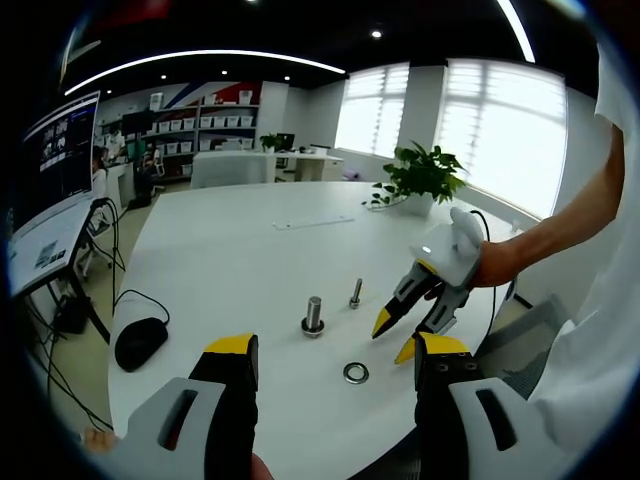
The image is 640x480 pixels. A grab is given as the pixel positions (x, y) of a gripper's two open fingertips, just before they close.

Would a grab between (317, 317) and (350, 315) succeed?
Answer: No

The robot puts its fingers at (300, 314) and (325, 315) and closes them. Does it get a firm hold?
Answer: Yes

